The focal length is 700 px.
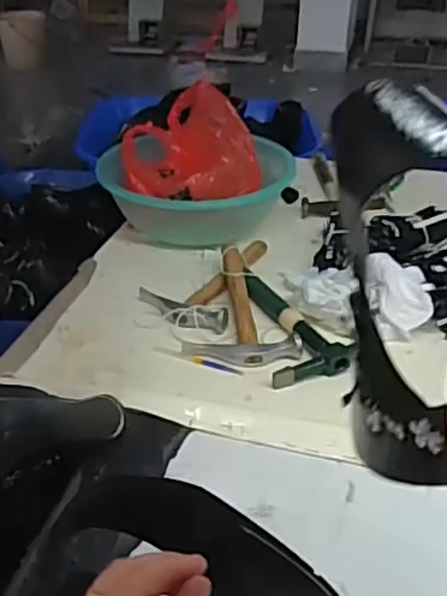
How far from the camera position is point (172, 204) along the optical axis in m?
1.080

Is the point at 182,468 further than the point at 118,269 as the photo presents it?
No

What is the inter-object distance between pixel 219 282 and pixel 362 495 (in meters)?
0.451

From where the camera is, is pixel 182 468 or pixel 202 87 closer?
pixel 182 468

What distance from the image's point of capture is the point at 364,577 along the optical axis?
51.3cm

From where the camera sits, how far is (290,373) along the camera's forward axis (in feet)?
2.632

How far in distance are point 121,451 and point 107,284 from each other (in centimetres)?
41.2

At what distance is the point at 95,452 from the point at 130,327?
29.8cm

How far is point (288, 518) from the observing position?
56.1cm

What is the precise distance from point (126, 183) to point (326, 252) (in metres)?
0.335

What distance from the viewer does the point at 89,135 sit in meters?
1.743

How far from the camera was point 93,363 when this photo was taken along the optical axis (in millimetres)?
833

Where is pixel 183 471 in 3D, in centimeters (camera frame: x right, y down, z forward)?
(-3.6, 15.3, 60.2)

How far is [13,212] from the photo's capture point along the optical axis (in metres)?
1.368

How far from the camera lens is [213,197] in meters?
1.081

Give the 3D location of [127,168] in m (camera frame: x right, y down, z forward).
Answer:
(-0.153, -0.203, 1.128)

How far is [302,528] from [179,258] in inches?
22.37

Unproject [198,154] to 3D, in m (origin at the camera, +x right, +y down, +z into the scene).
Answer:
(-0.040, -0.224, 1.127)

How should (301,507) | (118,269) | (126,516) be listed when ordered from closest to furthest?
(126,516), (301,507), (118,269)

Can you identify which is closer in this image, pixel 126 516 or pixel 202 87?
pixel 126 516

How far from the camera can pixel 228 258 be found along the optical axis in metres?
0.985

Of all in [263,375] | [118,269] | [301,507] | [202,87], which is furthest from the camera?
[202,87]

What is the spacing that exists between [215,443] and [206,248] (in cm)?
50.2
